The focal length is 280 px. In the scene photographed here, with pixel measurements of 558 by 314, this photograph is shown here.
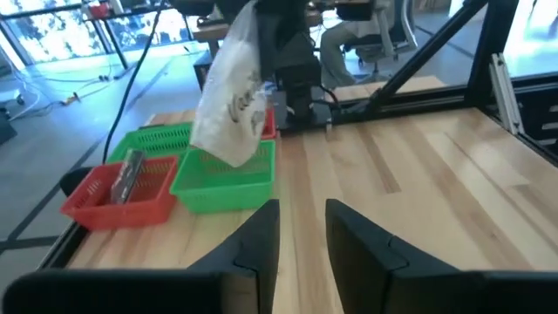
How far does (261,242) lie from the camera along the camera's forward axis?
0.07m

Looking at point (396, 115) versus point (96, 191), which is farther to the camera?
point (396, 115)

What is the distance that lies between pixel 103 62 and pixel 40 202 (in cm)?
332.1

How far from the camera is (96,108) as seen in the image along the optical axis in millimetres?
3247

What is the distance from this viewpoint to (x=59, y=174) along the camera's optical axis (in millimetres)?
2203

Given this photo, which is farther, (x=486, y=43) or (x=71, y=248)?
(x=486, y=43)

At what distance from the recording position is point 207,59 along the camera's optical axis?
8.334 feet

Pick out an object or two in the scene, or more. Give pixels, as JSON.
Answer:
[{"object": "green plastic mesh basket", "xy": [225, 178]}, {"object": "red plastic mesh basket", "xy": [131, 215]}]

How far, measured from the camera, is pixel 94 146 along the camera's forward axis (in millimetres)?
2508

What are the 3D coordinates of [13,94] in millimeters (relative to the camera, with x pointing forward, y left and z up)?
(3556, 3400, 826)

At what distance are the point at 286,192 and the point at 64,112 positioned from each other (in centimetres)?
389.5

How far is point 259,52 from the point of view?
0.22m

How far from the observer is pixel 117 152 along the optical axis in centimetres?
52.2

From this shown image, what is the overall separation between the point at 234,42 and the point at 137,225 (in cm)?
35.4

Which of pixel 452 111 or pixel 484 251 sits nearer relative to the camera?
pixel 484 251

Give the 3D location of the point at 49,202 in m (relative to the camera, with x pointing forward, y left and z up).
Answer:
(1.919, 1.592, -0.297)

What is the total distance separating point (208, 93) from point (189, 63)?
4266 mm

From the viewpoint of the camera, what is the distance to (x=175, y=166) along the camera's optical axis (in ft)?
1.52
